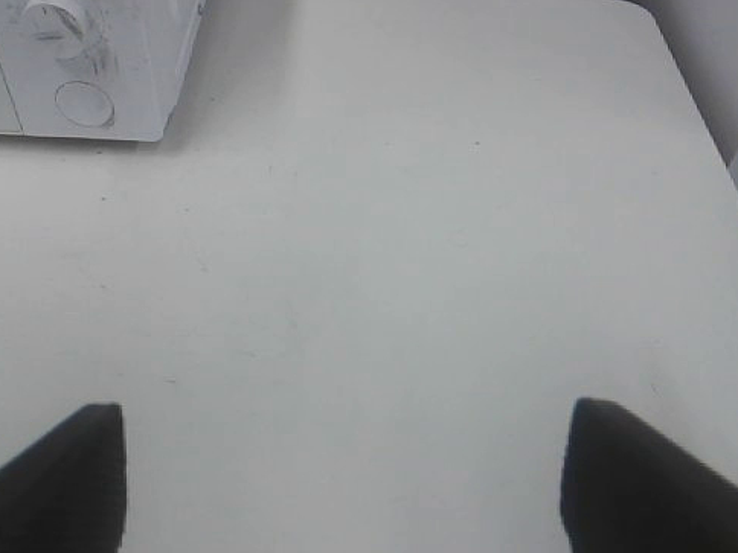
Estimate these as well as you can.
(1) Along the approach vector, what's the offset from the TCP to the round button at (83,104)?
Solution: Roughly 40.3 cm.
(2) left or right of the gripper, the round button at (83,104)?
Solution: My answer: left.
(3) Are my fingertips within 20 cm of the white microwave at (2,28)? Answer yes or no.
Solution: no
